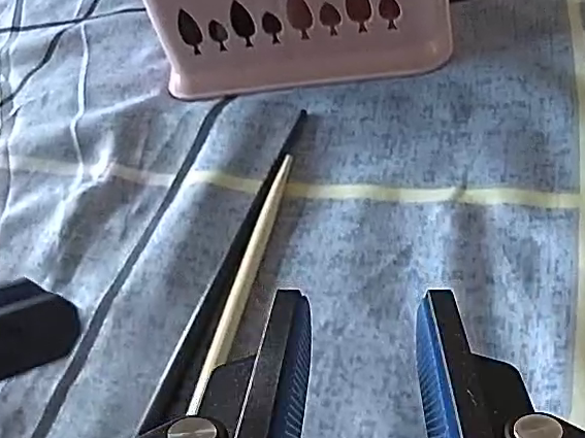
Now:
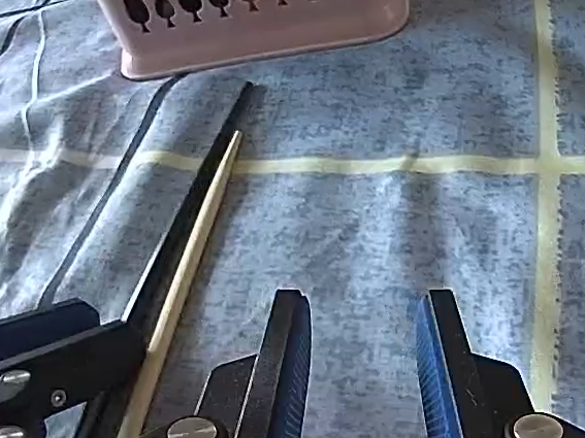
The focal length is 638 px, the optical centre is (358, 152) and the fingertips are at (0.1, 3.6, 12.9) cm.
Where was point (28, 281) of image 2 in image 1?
[82, 292]
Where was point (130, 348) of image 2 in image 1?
[190, 360]
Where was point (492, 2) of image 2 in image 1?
[532, 42]
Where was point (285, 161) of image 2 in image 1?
[339, 187]
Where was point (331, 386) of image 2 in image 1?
[389, 400]
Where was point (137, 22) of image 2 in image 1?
[190, 44]
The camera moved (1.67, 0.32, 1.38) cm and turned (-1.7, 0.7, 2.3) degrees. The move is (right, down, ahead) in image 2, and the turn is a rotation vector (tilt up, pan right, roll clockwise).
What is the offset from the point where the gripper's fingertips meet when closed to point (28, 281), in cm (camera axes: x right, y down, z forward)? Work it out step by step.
Same point in image 1: (82, 292)
Lens distortion: too large to triangulate
Depth ≈ 21.7 cm
Right of the camera ≈ -12.7 cm
Down from the camera ≈ 5.0 cm
From the fingertips = (right, down, depth) - fingertips = (-12.7, 5.0, 21.7) - (0.1, 3.6, 12.9) = (-12.8, 1.4, 8.8) cm
Between the fingers? no
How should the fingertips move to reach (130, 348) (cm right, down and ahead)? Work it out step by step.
Same point in image 1: (190, 360)
Lens distortion: too large to triangulate
Depth ≈ 17.5 cm
Right of the camera ≈ -6.8 cm
Down from the camera ≈ 5.9 cm
From the fingertips = (right, down, depth) - fingertips = (-6.8, 5.9, 17.5) - (0.1, 3.6, 12.9) = (-6.9, 2.3, 4.6) cm
Between the fingers? no
